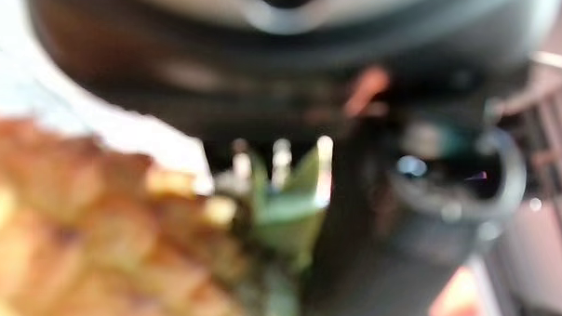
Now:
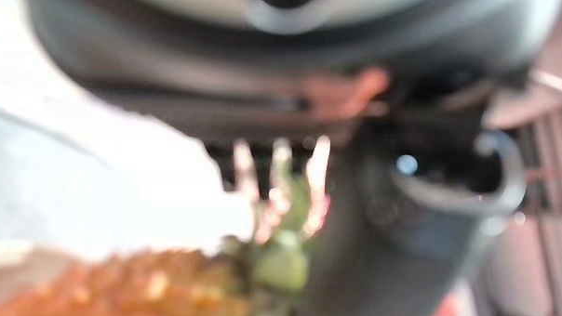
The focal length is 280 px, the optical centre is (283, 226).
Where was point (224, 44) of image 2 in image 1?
on the gripper
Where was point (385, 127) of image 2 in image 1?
on the gripper
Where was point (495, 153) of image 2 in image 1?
on the gripper
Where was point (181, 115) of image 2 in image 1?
on the gripper
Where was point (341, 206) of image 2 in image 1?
on the gripper
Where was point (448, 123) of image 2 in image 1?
on the gripper
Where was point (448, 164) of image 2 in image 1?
on the gripper
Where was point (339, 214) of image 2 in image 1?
on the gripper
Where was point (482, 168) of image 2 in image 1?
on the gripper
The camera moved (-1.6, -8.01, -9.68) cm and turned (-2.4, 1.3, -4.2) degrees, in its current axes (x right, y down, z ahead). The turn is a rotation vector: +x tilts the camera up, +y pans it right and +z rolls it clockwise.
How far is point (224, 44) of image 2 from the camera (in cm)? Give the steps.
Match in image 1: it moves with the camera, so can't triangulate
Estimated depth ≈ 4.7 cm
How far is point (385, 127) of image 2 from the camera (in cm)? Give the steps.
Match in image 1: it moves with the camera, so can't triangulate
Estimated depth ≈ 5.7 cm
